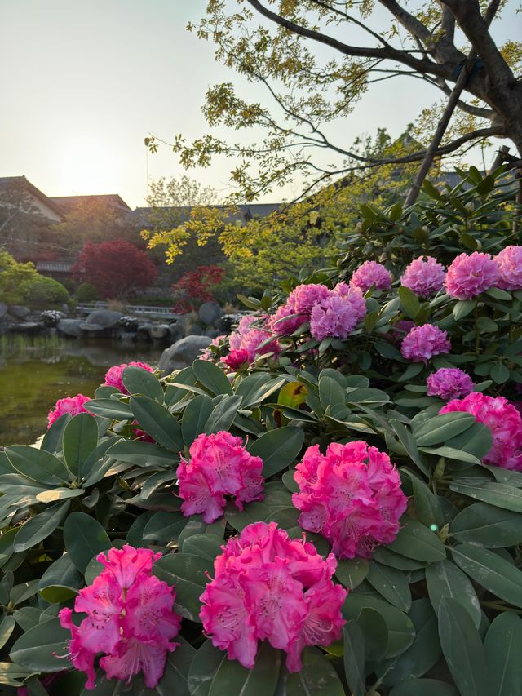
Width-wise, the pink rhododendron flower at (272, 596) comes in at 151 millimetres.
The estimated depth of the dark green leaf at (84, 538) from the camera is 630 millimetres.
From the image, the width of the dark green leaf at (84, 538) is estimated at 55 millimetres.
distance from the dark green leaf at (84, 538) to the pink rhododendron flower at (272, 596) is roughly 252 millimetres
